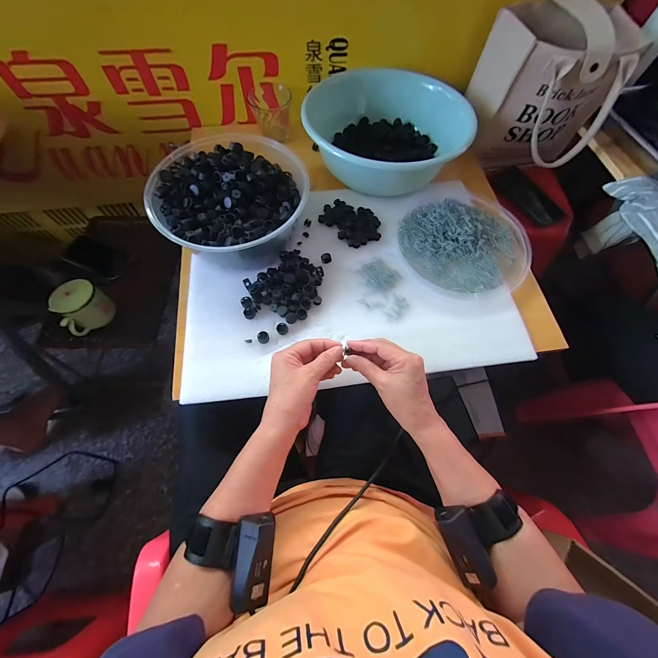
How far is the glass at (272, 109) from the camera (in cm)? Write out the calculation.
Endpoints: (269, 82), (269, 138)
Actual span ~ 12.3 cm
Span in pixels = 138 - 82 = 56 px
Focal length ~ 290 px
Distance from the camera = focal length * actual span / span in pixels = 290 * 12.3 / 56 = 63.7 cm
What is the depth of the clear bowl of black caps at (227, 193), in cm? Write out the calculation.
Endpoints: (143, 198), (308, 198)
Actual span ~ 28.3 cm
Span in pixels = 308 - 143 = 165 px
Distance from the camera = focal length * actual span / span in pixels = 290 * 28.3 / 165 = 49.7 cm
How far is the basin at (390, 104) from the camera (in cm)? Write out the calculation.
Endpoints: (303, 127), (476, 127)
Actual span ~ 34.0 cm
Span in pixels = 476 - 303 = 173 px
Distance from the camera = focal length * actual span / span in pixels = 290 * 34.0 / 173 = 57.0 cm
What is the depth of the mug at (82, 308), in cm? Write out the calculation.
Endpoints: (59, 285), (102, 328)
Actual span ~ 13.5 cm
Span in pixels = sqrt((102 - 59)**2 + (328 - 285)**2) = 61 px
Distance from the camera = focal length * actual span / span in pixels = 290 * 13.5 / 61 = 64.2 cm
